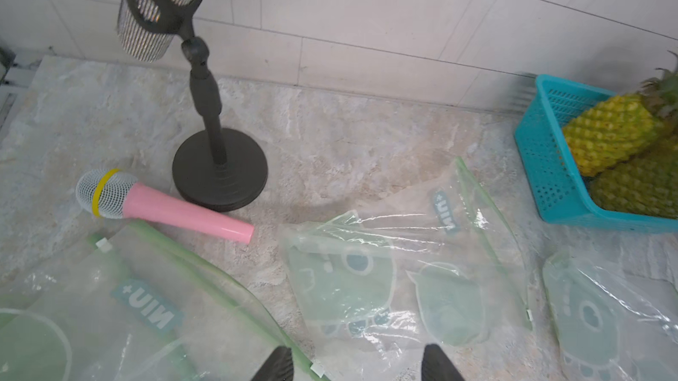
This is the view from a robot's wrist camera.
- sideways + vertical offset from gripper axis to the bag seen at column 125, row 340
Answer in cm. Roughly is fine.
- 22 cm to the left, 15 cm down
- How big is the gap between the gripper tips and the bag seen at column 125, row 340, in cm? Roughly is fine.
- ~30 cm
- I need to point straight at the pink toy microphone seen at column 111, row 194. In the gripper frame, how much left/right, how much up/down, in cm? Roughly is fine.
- 25 cm to the left, 4 cm down
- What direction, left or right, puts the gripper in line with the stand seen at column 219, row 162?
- left
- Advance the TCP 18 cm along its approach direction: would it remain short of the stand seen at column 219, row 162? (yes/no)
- yes
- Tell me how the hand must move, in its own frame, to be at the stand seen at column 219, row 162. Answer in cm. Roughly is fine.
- 17 cm to the left, 4 cm down, 27 cm forward
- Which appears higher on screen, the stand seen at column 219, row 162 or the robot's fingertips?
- the stand seen at column 219, row 162
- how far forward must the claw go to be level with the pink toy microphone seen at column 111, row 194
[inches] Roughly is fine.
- ~8 in
